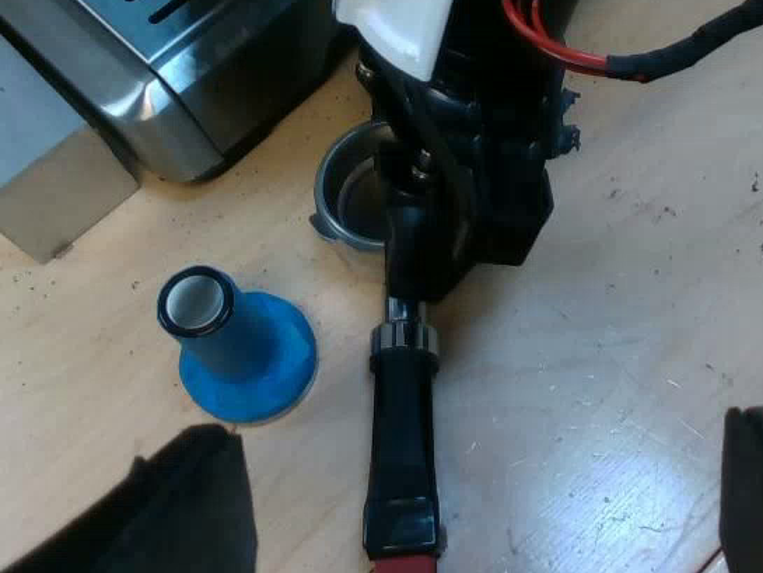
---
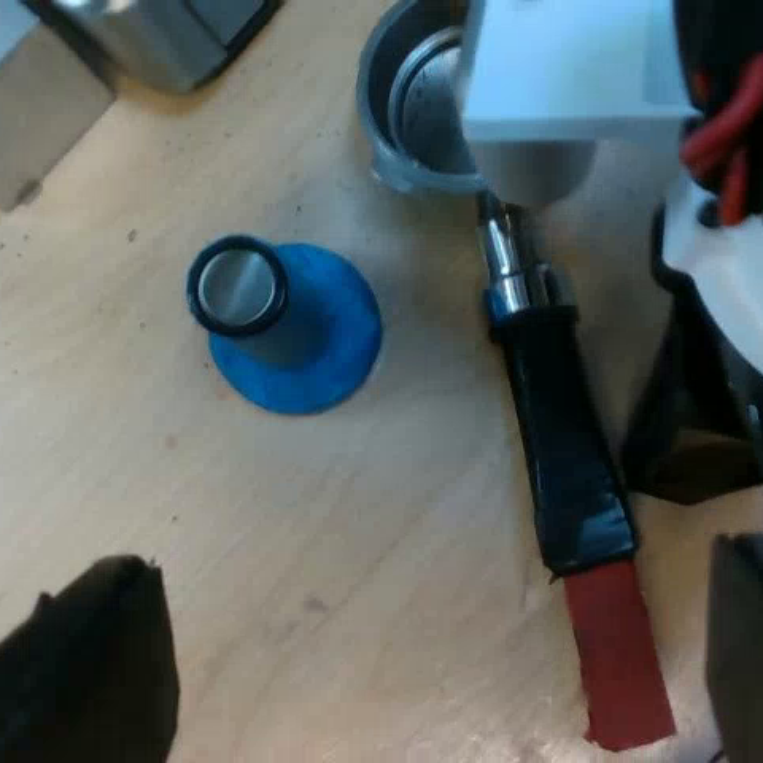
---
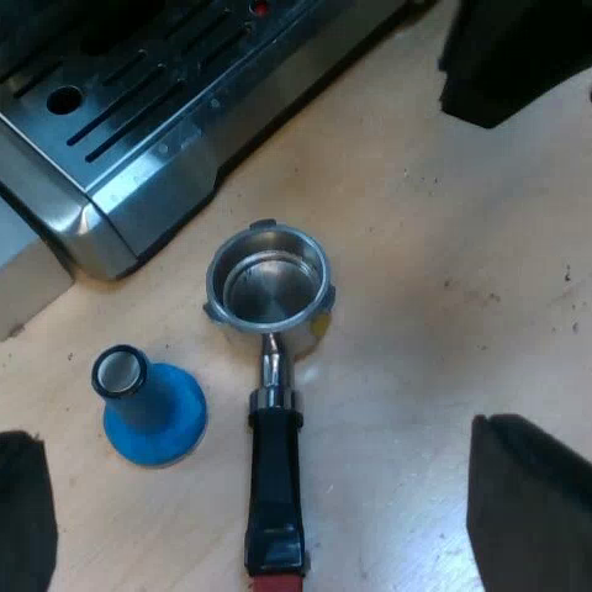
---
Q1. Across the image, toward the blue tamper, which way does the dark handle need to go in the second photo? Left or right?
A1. left

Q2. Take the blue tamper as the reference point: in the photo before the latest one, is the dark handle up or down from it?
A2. down

